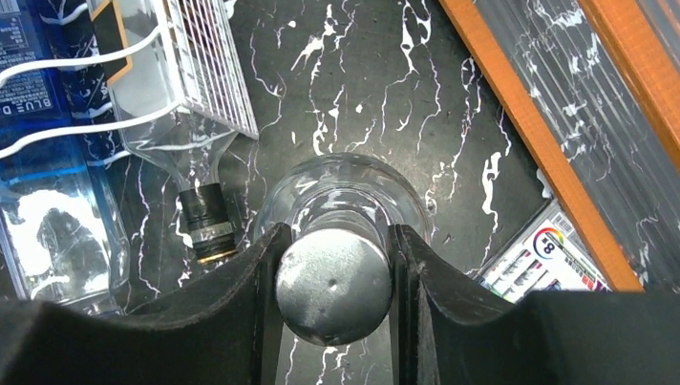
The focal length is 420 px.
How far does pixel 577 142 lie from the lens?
33.9 cm

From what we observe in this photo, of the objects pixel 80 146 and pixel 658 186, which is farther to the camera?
pixel 658 186

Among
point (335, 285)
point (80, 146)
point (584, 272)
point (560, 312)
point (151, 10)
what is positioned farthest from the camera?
point (584, 272)

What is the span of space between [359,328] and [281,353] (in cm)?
26.2

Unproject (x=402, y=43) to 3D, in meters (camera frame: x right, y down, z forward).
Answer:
(0.053, -0.126, 0.345)

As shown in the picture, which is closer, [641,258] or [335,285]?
[335,285]

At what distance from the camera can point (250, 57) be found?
348 millimetres

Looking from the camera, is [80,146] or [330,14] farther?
[330,14]

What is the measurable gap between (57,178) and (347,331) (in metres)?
0.26

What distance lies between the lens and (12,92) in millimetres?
278

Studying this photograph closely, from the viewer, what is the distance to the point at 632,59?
0.18 metres

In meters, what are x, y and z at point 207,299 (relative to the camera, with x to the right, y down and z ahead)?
(-0.025, 0.020, 0.081)

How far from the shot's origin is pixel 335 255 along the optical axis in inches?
4.38

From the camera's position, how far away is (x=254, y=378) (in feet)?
0.29

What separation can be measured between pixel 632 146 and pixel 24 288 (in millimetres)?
471

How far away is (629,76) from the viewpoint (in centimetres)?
18.7

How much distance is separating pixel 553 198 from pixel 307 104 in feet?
0.73

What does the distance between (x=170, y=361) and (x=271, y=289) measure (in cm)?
5.8

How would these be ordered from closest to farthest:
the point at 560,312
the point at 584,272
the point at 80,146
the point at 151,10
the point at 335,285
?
the point at 560,312 < the point at 335,285 < the point at 151,10 < the point at 80,146 < the point at 584,272

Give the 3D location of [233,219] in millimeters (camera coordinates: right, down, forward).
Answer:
(-88, 22, 349)

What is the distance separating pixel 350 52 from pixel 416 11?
2.60 inches

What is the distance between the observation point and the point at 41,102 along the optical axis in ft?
0.93

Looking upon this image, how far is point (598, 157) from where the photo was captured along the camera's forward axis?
1.110 ft
